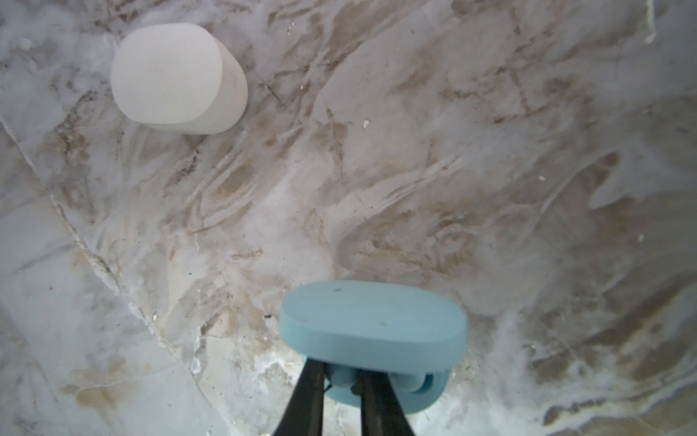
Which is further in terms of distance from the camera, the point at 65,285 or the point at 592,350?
the point at 65,285

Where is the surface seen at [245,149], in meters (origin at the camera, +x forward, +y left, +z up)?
(0.126, 0.050, 0.032)

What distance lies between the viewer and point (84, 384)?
6.06 inches

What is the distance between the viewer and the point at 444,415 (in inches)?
4.32

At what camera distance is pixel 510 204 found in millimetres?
102

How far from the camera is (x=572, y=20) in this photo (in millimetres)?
96

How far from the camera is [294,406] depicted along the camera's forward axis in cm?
6.5

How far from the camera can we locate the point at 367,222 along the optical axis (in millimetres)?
115

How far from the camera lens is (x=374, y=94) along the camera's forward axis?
112 mm

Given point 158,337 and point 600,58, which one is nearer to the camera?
point 600,58

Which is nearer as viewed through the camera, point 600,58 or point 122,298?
point 600,58

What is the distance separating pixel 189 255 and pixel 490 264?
0.15m

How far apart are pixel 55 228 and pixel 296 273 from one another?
16.5 centimetres

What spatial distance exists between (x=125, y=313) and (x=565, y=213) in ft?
0.76

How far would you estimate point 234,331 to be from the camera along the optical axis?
0.428 feet

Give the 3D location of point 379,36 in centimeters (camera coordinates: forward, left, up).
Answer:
(11.1, -1.6, 7.7)

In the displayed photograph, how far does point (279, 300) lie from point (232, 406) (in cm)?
6.3
